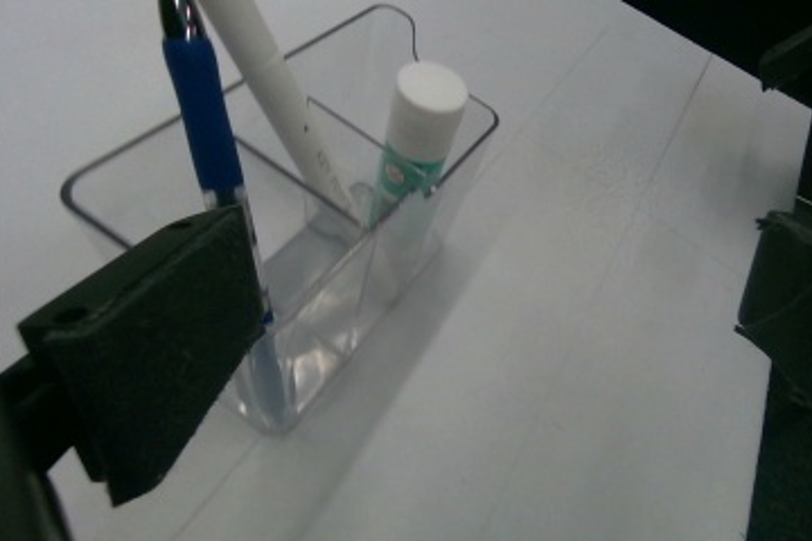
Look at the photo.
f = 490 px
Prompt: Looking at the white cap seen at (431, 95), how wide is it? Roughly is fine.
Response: It's about 2 cm across.

